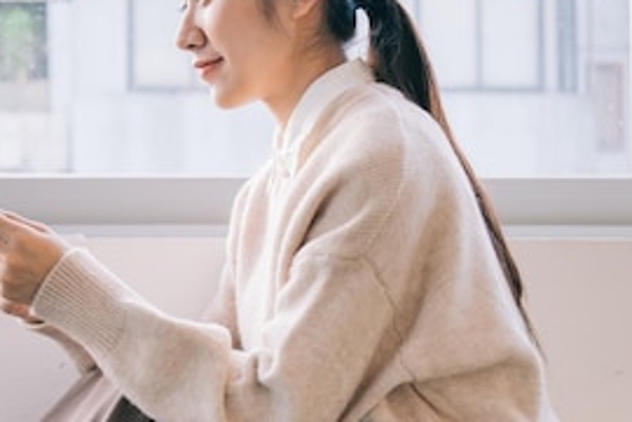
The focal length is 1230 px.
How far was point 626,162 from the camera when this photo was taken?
5.31 feet

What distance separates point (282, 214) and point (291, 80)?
21 centimetres

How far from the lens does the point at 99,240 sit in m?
1.41

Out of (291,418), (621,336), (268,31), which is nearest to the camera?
(291,418)

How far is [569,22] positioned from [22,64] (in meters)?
0.70

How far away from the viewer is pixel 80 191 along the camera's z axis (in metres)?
1.50

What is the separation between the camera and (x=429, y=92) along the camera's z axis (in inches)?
48.9

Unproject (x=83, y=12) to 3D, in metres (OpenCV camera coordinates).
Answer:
(-0.29, -0.25, 1.54)

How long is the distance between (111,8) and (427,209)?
0.65m

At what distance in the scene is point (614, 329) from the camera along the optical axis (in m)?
1.46

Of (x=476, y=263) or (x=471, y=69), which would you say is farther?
(x=471, y=69)

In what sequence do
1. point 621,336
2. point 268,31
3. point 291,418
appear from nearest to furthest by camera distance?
point 291,418
point 268,31
point 621,336

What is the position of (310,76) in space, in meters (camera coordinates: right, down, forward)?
(-0.01, -0.14, 1.28)

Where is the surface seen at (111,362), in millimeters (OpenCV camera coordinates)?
(-174, 128, 1035)

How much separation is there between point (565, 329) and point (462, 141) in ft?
0.94

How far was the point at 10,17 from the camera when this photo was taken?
60.1 inches

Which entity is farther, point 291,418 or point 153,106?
point 153,106

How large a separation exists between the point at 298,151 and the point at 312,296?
0.73ft

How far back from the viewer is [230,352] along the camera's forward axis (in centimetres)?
103

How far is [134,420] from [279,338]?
0.47 ft

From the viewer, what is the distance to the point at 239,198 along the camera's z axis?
1.37 metres

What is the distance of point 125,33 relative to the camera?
1.55m
